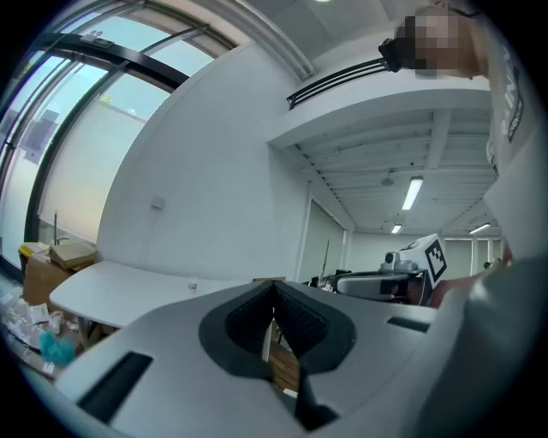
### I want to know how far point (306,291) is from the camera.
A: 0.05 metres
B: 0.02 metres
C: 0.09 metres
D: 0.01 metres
C

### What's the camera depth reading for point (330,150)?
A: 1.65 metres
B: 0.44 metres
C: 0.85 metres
A

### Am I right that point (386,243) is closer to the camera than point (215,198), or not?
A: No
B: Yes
A

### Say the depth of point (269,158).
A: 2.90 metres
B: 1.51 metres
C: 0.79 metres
B

